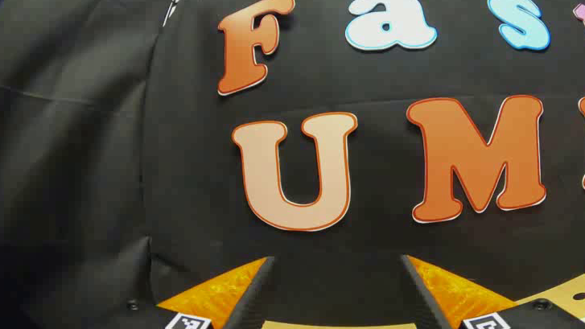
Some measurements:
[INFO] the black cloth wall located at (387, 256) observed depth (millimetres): 574
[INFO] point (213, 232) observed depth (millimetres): 709
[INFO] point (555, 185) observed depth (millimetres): 354
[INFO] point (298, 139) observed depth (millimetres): 643
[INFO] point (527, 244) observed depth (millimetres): 393
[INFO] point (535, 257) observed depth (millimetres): 381
